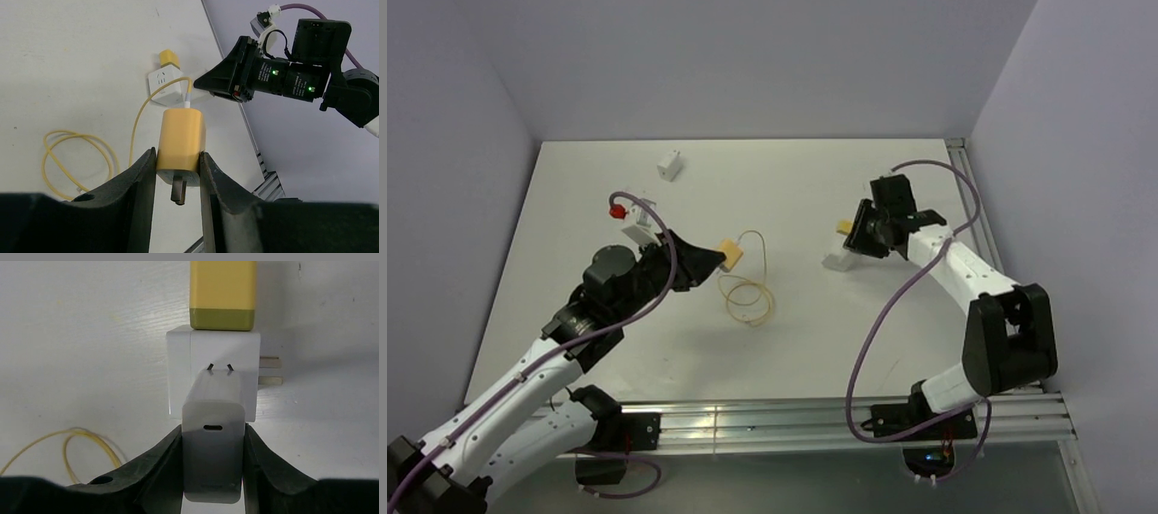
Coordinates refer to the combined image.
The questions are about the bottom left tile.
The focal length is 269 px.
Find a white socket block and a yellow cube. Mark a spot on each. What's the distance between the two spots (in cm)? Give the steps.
White socket block: pixel (183, 381), depth ≈ 17.1 cm
Yellow cube: pixel (223, 290), depth ≈ 15.9 cm
Offset in the image plane ≈ 5.9 cm
Depth offset = 17.1 - 15.9 = 1.2 cm
Straight-line distance = √(offset in the image plane² + depth offset²) = √(5.9² + 1.2²) = 6.0 cm
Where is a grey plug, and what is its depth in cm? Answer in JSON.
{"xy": [213, 463], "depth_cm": 12.6}
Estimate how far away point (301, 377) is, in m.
0.213
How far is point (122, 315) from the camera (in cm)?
25.0
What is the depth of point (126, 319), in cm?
25.0
